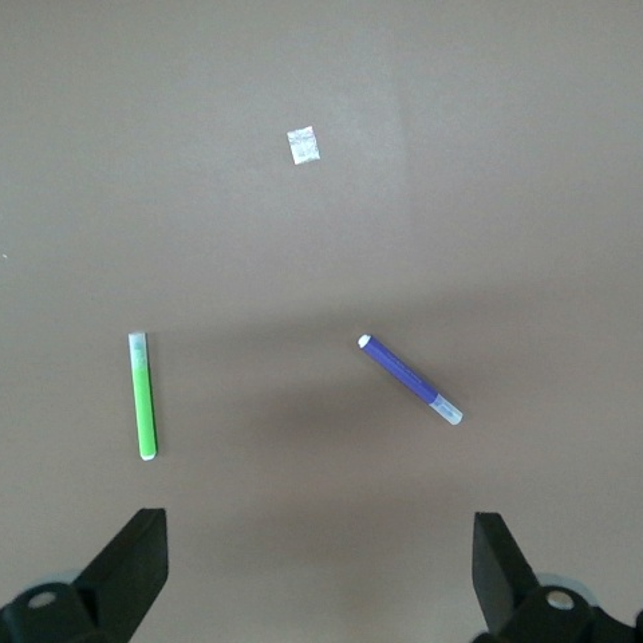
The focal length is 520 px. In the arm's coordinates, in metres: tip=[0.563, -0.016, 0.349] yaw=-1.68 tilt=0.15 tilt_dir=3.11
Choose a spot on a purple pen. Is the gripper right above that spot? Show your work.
Purple pen: pixel (370, 344)
Going straight down, the gripper lands at: (339, 306)
Gap right in the picture ≈ 0.029 m
Gap up in the picture ≈ -0.037 m
Picture right, in the arm's axes = (cos(yaw), sin(yaw)) = (cos(-1.68), sin(-1.68)) = (-0.109, -0.994)
Picture up, in the arm's axes = (-sin(yaw), cos(yaw)) = (0.994, -0.109)
Move = gap right × picture right + gap up × picture up = 0.029 × (-0.109, -0.994) + (-0.037) × (0.994, -0.109) = (-0.040, -0.025) m
New position = tip + move = (0.563, -0.016) + (-0.040, -0.025) = (0.523, -0.041) m
Distance to move = √((-0.040)² + (-0.025)²) = 0.047 m
Lined up (within 0.02 m)? 0.047 ≥ 0.02, so no
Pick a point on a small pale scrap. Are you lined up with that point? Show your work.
Small pale scrap: pixel (302, 139)
Going straight down, the gripper lands at: (339, 306)
Gap right in the picture ≈ -0.030 m
Gap up in the picture ≈ 0.157 m
Picture right, in the arm's axes = (cos(yaw), sin(yaw)) = (cos(-1.68), sin(-1.68)) = (-0.109, -0.994)
Picture up, in the arm's axes = (-sin(yaw), cos(yaw)) = (0.994, -0.109)
Move = gap right × picture right + gap up × picture up = -0.030 × (-0.109, -0.994) + 0.157 × (0.994, -0.109) = (0.159, 0.013) m
New position = tip + move = (0.563, -0.016) + (0.159, 0.013) = (0.722, -0.003) m
Distance to move = √(0.159² + 0.013²) = 0.160 m
Lined up (within 0.02 m)? 0.160 ≥ 0.02, so no
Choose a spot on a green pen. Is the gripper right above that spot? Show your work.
Green pen: pixel (146, 438)
Going straight down, the gripper lands at: (339, 306)
Gap right in the picture ≈ -0.200 m
Gap up in the picture ≈ -0.130 m
Picture right, in the arm's axes = (cos(yaw), sin(yaw)) = (cos(-1.68), sin(-1.68)) = (-0.109, -0.994)
Picture up, in the arm's axes = (-sin(yaw), cos(yaw)) = (0.994, -0.109)
Move = gap right × picture right + gap up × picture up = -0.200 × (-0.109, -0.994) + (-0.130) × (0.994, -0.109) = (-0.107, 0.213) m
New position = tip + move = (0.563, -0.016) + (-0.107, 0.213) = (0.456, 0.197) m
Distance to move = √((-0.107)² + 0.213²) = 0.238 m
Lined up (within 0.02 m)? 0.238 ≥ 0.02, so no
